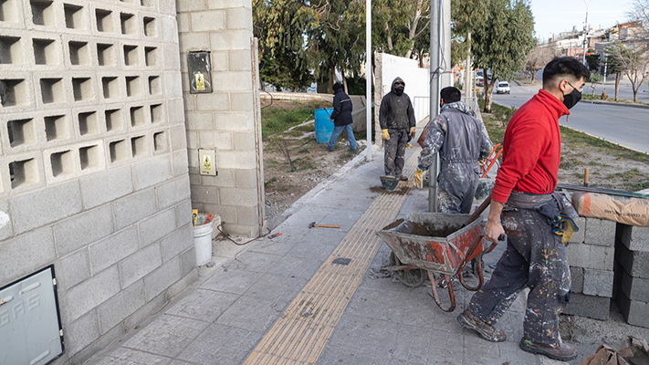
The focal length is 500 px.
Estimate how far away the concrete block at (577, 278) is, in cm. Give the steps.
Edges: (576, 267), (576, 293)
Real size ≈ 22.6 cm
Size in pixels = 293 - 267 = 26 px
Depth = focal length × real size / size in pixels = 500 × 22.6 / 26 = 434.6 cm
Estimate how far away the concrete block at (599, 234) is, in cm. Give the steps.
Edges: (584, 230), (615, 234)
Real size ≈ 25.9 cm
Size in pixels = √((615 - 584)² + (234 - 230)²) = 31 px
Depth = focal length × real size / size in pixels = 500 × 25.9 / 31 = 417.7 cm
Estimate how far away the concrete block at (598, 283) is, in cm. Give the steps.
Edges: (583, 283), (612, 283)
Real size ≈ 25.2 cm
Size in pixels = 612 - 583 = 29 px
Depth = focal length × real size / size in pixels = 500 × 25.2 / 29 = 434.5 cm
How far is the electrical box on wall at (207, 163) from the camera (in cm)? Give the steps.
Edges: (207, 148), (208, 176)
Real size ≈ 34.4 cm
Size in pixels = √((208 - 207)² + (176 - 148)²) = 28 px
Depth = focal length × real size / size in pixels = 500 × 34.4 / 28 = 614.3 cm
